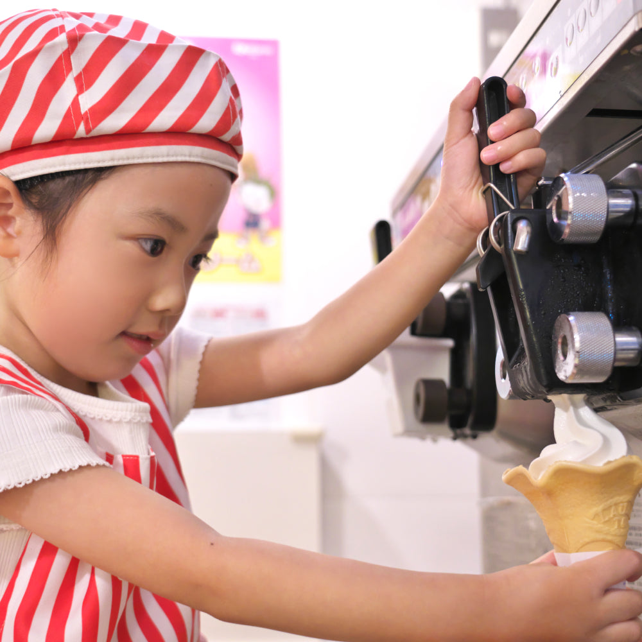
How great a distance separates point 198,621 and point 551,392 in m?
0.49

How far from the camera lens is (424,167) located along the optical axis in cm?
72

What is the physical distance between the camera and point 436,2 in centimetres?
187

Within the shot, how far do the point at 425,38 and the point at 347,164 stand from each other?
0.43 m

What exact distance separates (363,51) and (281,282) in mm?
710

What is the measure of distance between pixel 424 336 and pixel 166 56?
1.33 ft

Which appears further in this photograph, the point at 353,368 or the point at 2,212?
the point at 353,368

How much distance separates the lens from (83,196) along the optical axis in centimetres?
54

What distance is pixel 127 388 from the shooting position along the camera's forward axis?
2.37ft

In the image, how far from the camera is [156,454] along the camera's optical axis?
701mm

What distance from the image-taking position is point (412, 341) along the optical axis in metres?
0.83

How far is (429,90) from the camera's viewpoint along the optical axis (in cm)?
189

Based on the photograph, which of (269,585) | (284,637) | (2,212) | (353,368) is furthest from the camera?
(284,637)

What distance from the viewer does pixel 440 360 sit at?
84cm

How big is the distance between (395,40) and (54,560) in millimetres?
1753

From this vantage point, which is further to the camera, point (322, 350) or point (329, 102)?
point (329, 102)

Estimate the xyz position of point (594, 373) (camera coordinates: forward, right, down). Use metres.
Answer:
(0.34, 0.14, 0.03)

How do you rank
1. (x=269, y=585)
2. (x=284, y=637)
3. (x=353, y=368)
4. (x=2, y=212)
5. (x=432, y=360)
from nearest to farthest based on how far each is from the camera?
(x=269, y=585)
(x=2, y=212)
(x=353, y=368)
(x=432, y=360)
(x=284, y=637)

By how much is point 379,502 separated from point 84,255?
139 cm

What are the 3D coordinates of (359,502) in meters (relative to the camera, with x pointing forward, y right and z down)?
(1.77, 0.10, 0.49)

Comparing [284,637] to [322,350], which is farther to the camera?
[284,637]

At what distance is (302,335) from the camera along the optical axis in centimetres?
72

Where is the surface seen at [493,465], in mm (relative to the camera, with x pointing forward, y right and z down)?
(1023, 268, 225)
